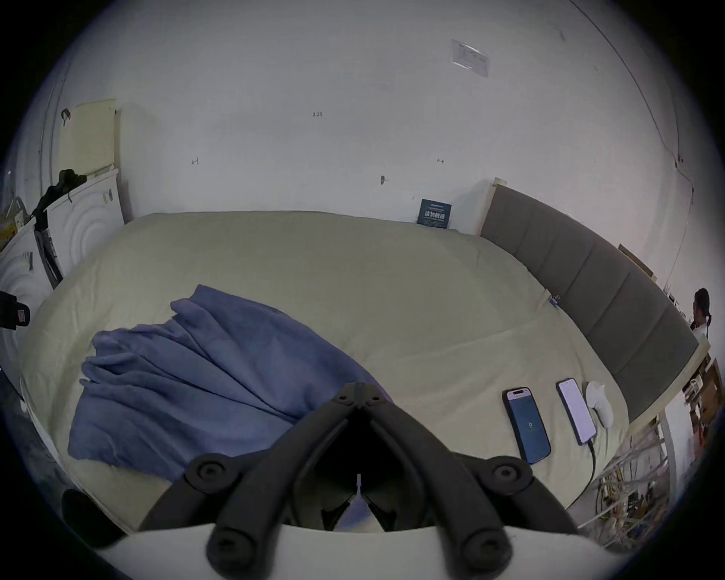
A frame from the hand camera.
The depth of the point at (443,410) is 28.5 cm.
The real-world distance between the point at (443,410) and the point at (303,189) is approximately 101.8 cm.
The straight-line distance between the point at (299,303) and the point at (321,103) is 89.5 cm.
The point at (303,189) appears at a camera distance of 93.2 cm.
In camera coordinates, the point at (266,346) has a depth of 28.1 cm.
